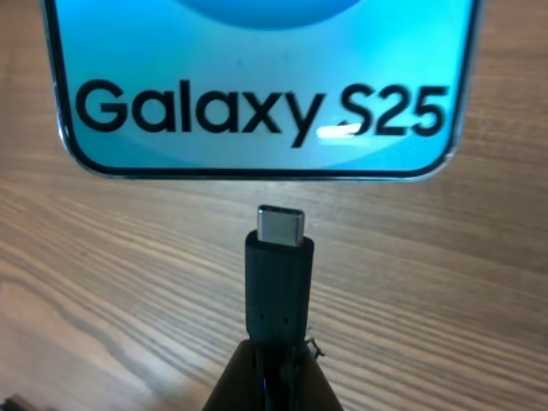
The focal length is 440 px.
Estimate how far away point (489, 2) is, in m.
0.296
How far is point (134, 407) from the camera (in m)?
0.396
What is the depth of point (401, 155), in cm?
7.6
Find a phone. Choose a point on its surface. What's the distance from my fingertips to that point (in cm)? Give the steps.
Where the fingertips would meet: at (273, 360), depth ≈ 9.5 cm
Phone: at (247, 70), depth ≈ 7.0 cm
Ahead = object depth − fingertip depth = 7.0 − 9.5 = -2.5 cm
Right of the fingertips ≈ -0.4 cm
Down from the fingertips ≈ -5.6 cm
Distance = √(ahead² + right² + down²) = √((-2.5)² + (-0.4)² + (-5.6)²) = 6.1 cm
